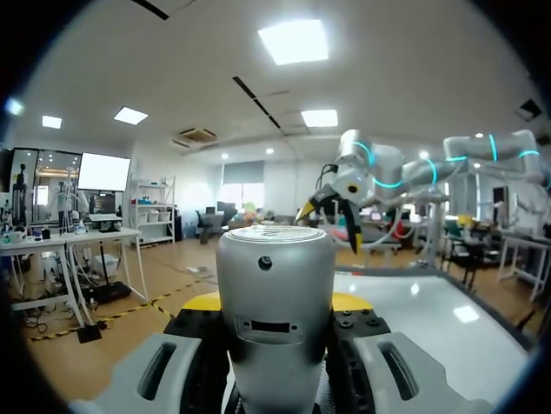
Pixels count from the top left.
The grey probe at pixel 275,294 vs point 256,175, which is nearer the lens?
the grey probe at pixel 275,294
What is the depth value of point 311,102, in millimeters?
approximately 2506 mm
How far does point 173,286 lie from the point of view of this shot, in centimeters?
approximately 185.7 cm
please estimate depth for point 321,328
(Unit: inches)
approximately 2.6 in
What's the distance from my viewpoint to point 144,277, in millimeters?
approximately 1937 mm
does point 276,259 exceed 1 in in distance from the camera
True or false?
true
